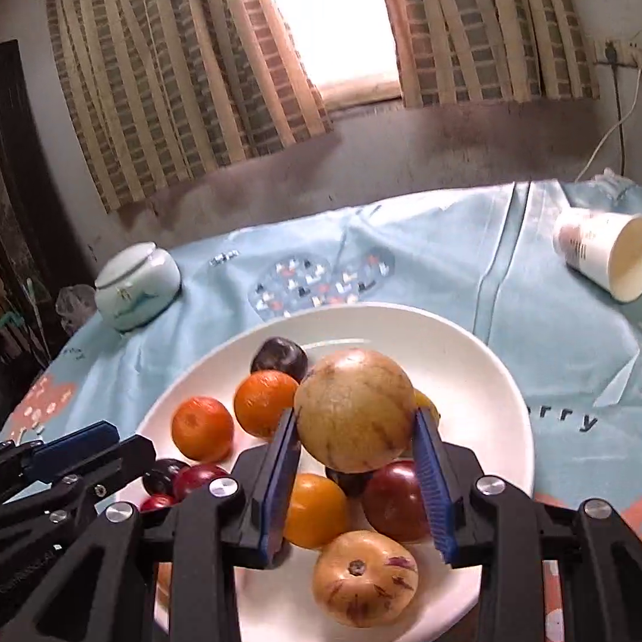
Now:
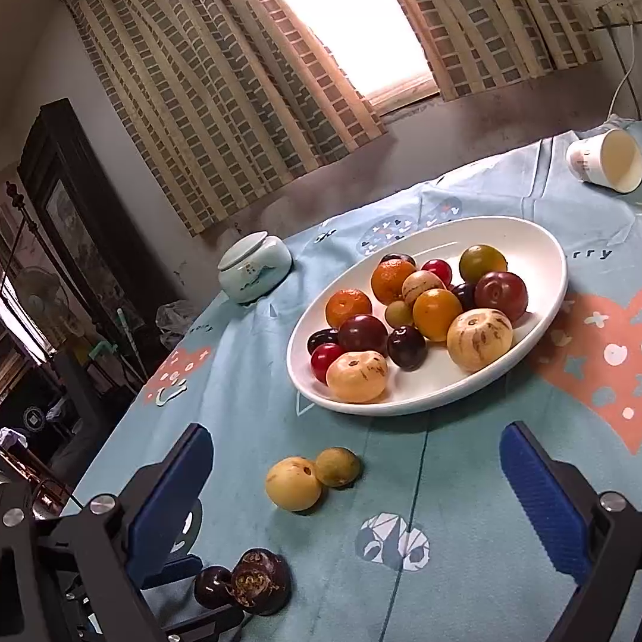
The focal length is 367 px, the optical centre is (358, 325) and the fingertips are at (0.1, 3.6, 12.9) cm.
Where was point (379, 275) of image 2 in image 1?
[245, 397]
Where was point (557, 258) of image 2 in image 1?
[518, 421]
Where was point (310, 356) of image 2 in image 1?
[145, 495]
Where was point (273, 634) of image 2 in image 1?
out of view
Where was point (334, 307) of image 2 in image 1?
[183, 422]
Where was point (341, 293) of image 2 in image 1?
[195, 402]
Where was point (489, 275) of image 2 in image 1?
[391, 469]
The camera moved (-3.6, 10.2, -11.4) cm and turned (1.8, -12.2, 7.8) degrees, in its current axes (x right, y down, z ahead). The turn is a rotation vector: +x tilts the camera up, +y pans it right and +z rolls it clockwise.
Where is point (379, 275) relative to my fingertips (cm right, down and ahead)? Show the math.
Same point in image 1: (245, 397)
Lens distortion: small
Without the rotation = (245, 397) rotated by (-1.8, 12.2, -7.8) degrees = (337, 415)
Parallax in y = 415 - 275 = 140 px
Pixels from centre = 415 - 325 = 90 px
Depth = (focal length * move down - pixels from centre * move ahead) / parallax = (367 * 10.2 - 90 * (-11.4)) / 140 = (3743.4 - (-1026)) / 140 = 4769.4 / 140 = 34.1 cm
Right of the camera = (x - centre x) * depth / focal length = (379 - 358) * 34.1 / 367 = 2.0 cm
Down from the camera = (y - centre y) * depth / focal length = (275 - 325) * 34.1 / 367 = -4.6 cm
From the fingertips = (right, down, depth) - fingertips = (2.0, -4.6, 34.1) - (0.1, 3.6, 12.9) = (1.9, -8.2, 21.2) cm
Between the fingers? no
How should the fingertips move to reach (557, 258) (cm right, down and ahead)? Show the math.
Same point in image 1: (518, 421)
Lens distortion: too large to triangulate
Depth by eye: about 24.9 cm
Right of the camera: about 15.3 cm
Down from the camera: about -5.1 cm
From the fingertips = (right, down, depth) - fingertips = (15.3, -5.1, 24.9) - (0.1, 3.6, 12.9) = (15.2, -8.7, 12.0) cm
Between the fingers? no
